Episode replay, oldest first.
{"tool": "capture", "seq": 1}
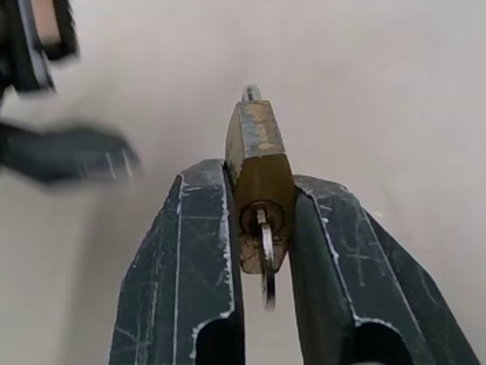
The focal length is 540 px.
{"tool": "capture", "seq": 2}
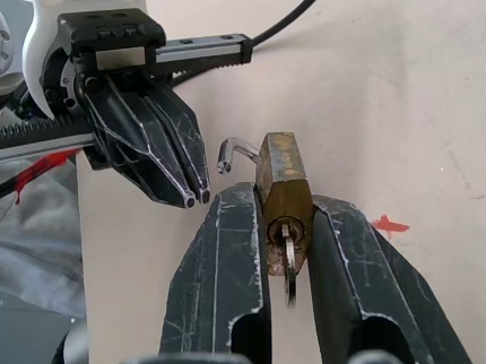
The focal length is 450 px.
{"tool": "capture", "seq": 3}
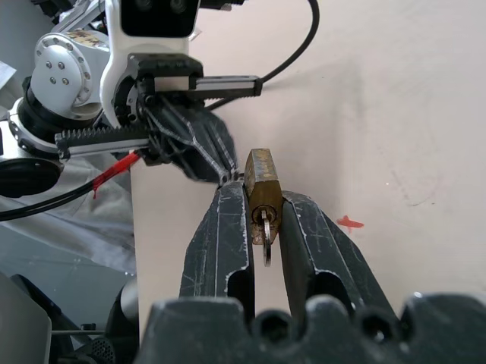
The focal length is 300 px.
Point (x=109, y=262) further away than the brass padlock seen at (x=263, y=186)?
yes
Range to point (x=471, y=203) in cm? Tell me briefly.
Close to 16.4 cm.
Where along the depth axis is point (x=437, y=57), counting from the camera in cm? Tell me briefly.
About 23.4 cm from the camera.
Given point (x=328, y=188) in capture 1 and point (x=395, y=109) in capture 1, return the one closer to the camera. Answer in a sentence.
Point (x=328, y=188) in capture 1 is nearer the lens.
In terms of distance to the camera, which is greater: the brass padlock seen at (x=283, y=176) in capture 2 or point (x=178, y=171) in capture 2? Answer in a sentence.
My answer is point (x=178, y=171) in capture 2.
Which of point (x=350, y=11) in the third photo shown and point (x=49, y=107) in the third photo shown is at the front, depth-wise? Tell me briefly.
Point (x=49, y=107) in the third photo shown.
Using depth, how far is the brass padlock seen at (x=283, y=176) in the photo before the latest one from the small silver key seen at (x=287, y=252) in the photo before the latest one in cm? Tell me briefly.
Around 1.5 cm.
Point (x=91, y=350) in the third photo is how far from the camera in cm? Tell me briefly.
Around 31.7 cm.
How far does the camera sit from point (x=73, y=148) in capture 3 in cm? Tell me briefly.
Around 15.7 cm.
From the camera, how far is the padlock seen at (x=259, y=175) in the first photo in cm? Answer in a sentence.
I'd estimate 8.9 cm.
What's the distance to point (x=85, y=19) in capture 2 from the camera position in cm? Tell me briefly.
Close to 17.1 cm.
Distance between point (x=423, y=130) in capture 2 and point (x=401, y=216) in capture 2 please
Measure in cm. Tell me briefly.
Roughly 5.0 cm in a straight line.
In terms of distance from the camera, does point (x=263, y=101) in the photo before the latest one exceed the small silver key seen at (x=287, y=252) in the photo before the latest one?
yes
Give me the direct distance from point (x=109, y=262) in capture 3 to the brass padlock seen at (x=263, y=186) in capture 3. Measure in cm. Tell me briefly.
Around 87.5 cm, point to point.
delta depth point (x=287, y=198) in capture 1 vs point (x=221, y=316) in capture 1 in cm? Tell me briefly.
Just about 3.0 cm.
